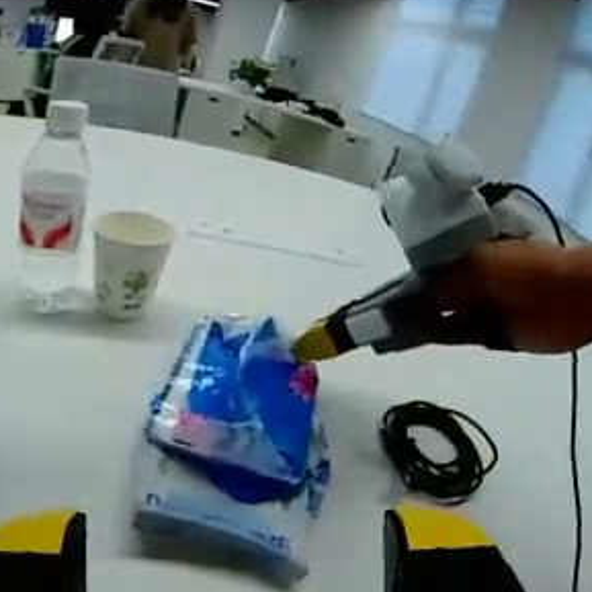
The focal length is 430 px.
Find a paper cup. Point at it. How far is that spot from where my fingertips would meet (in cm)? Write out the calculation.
Where the fingertips would meet: pixel (228, 493), depth ≈ 12.4 cm
Paper cup: pixel (121, 246), depth ≈ 32.3 cm
Ahead = object depth - fingertip depth = 32.3 - 12.4 = 19.9 cm
Right of the fingertips ≈ -8.6 cm
Down from the fingertips ≈ -11.2 cm
Straight-line distance = sqrt(ahead^2 + right^2 + down^2) = sqrt(19.9^2 + (-8.6)^2 + (-11.2)^2) = 24.4 cm
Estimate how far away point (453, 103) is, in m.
2.857
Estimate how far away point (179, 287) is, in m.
0.445
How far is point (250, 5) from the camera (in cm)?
480.6
